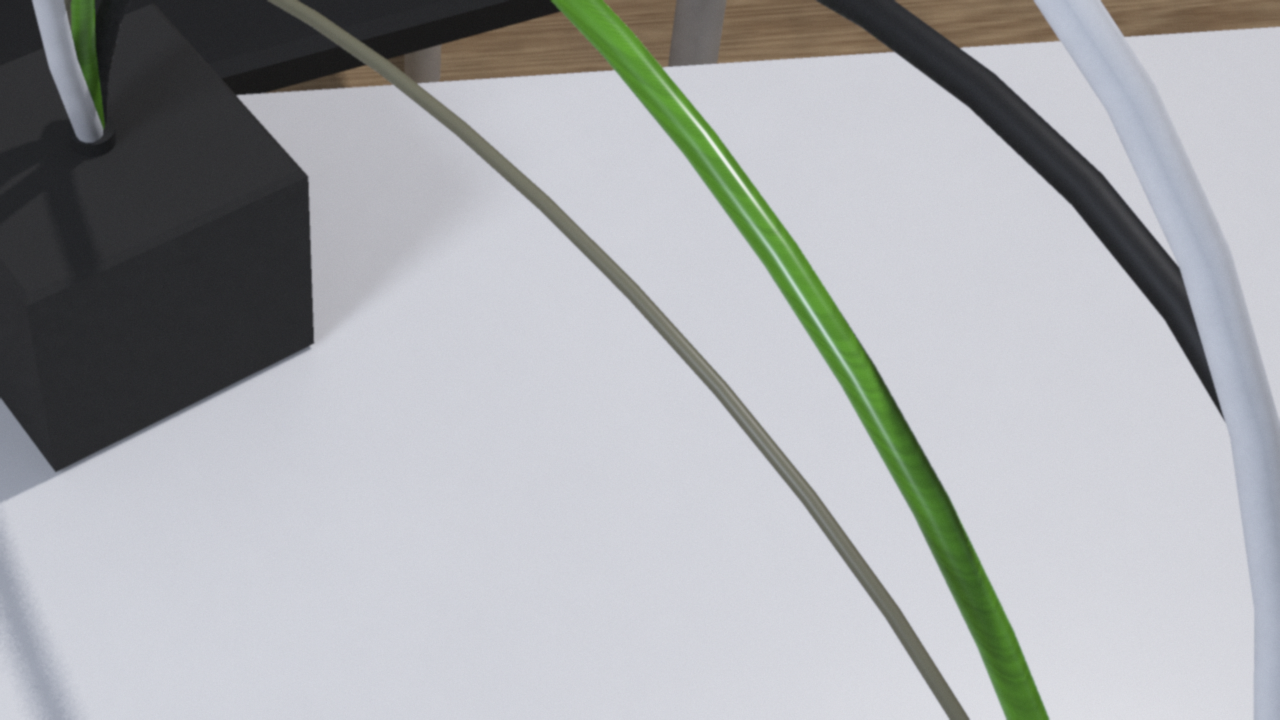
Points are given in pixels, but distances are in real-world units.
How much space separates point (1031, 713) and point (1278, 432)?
0.101m

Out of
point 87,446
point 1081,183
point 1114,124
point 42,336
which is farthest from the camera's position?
point 87,446

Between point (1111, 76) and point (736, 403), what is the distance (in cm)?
11.4

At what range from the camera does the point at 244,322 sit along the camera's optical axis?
2.302ft

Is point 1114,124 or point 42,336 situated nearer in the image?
point 1114,124

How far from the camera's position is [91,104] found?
2.133 feet

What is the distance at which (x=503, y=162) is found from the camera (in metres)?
0.448

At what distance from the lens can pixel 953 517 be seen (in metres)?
0.431

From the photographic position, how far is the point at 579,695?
2.169 feet

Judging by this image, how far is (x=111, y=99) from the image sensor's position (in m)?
0.684

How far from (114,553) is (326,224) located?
143 millimetres

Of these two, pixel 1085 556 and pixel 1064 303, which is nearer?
pixel 1085 556

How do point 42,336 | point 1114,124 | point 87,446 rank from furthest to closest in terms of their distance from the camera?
1. point 87,446
2. point 42,336
3. point 1114,124

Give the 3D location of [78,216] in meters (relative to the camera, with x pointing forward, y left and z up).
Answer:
(0.654, 0.157, 0.040)

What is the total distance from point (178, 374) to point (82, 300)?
0.057 m

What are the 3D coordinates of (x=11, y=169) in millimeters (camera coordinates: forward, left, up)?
(663, 178, 54)

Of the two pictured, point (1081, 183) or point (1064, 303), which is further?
point (1064, 303)

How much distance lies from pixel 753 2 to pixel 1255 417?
62.95 inches

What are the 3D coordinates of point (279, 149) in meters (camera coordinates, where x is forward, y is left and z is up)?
(0.677, 0.104, 0.061)

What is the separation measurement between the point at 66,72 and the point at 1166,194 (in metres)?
0.375

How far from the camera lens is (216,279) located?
2.229 ft

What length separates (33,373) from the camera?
26.02 inches

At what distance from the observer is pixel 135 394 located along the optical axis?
69.1 cm
